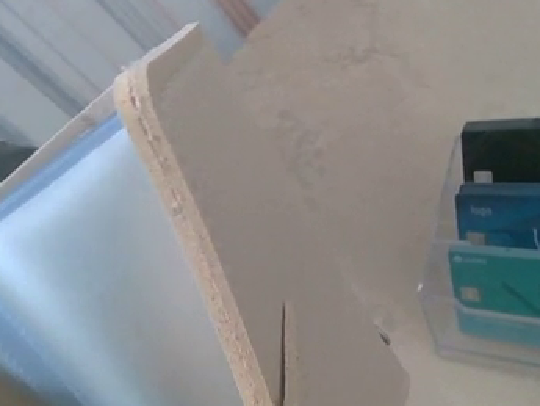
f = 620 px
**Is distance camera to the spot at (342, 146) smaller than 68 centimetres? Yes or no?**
Yes

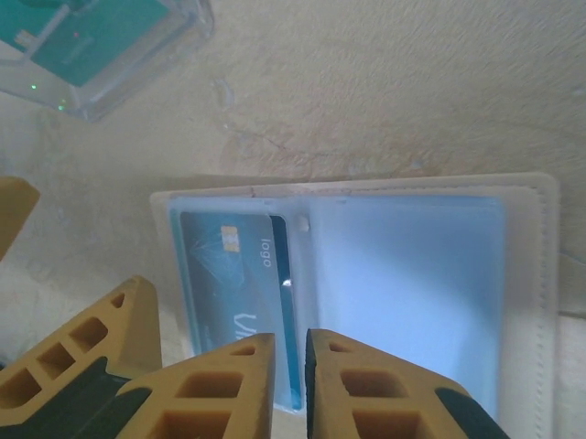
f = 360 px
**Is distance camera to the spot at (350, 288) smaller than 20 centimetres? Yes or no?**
Yes

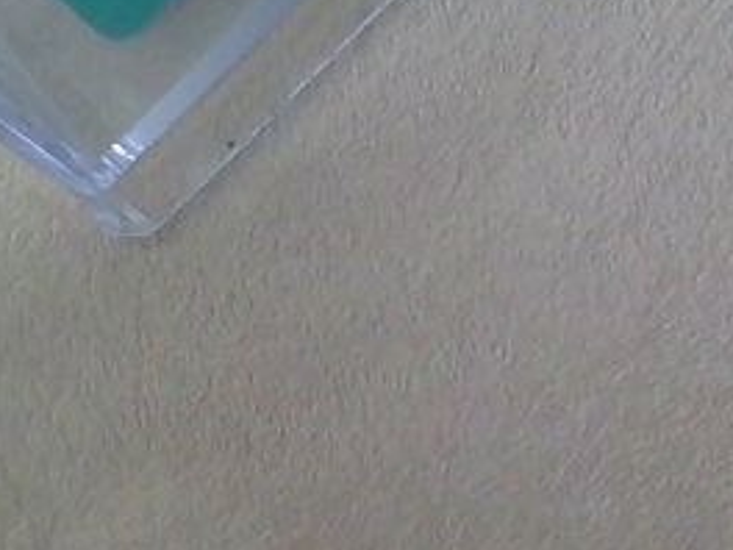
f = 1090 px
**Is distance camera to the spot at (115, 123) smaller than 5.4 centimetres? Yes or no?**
No

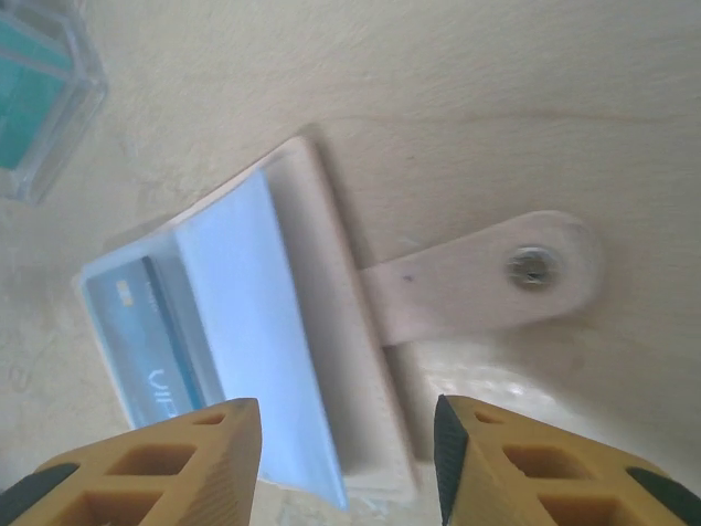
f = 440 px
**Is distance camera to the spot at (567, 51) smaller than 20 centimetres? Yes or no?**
Yes

